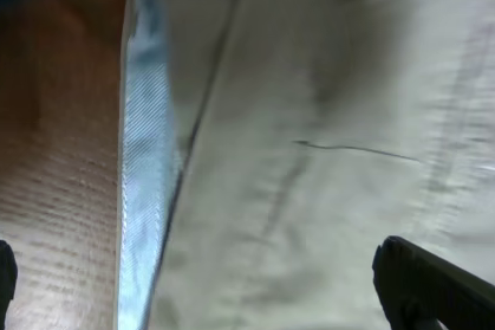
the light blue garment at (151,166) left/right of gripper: left
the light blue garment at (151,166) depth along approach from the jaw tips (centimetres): 4.8
